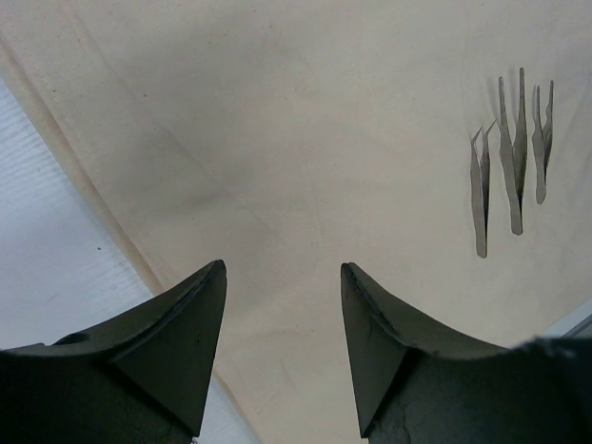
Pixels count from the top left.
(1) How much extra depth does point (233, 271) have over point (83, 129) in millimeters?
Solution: 51
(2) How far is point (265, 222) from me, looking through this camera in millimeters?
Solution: 246
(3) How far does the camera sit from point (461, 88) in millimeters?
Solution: 266
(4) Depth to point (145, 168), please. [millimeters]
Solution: 212
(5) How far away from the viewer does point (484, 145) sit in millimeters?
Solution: 288
